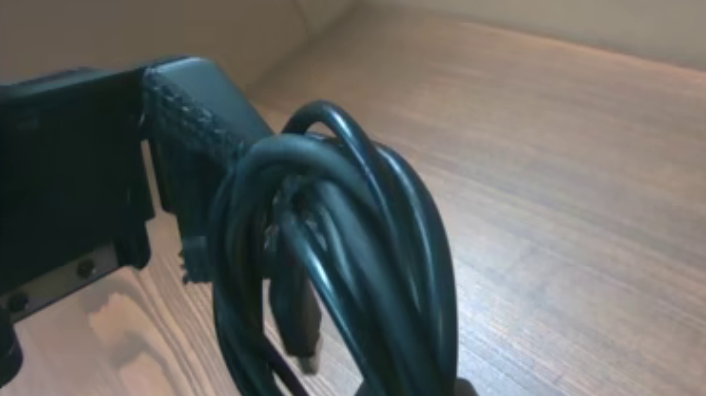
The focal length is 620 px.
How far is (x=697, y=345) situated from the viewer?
44.4 centimetres

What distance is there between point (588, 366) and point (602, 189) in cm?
18.9

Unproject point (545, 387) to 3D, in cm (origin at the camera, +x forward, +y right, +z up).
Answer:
(47.7, 15.2, -15.0)

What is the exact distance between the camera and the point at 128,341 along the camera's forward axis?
0.737 m

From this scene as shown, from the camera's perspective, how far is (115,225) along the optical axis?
0.193 meters

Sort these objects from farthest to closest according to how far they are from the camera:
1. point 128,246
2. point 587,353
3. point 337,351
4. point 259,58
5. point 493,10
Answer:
point 259,58
point 493,10
point 337,351
point 587,353
point 128,246

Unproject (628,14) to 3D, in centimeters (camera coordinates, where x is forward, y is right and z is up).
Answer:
(66.9, 31.6, 21.0)

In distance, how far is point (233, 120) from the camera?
0.546 ft

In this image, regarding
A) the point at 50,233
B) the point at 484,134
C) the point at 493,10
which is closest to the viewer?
the point at 50,233

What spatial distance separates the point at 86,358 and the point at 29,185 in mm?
649

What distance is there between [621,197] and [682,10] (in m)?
0.223

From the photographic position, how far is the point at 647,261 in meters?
0.509

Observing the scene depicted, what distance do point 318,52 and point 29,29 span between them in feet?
1.342

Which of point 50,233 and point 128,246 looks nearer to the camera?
point 50,233

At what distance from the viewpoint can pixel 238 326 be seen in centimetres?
14.3

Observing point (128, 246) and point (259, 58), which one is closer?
point (128, 246)

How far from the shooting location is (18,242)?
17.0 centimetres

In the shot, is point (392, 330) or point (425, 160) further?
point (425, 160)

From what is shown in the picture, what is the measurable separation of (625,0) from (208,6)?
603 mm

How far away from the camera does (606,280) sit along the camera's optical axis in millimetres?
516

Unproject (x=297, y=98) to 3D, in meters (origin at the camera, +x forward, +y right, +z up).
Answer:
(0.954, -0.081, 0.153)

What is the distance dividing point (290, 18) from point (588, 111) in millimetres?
551

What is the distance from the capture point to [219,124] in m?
0.166
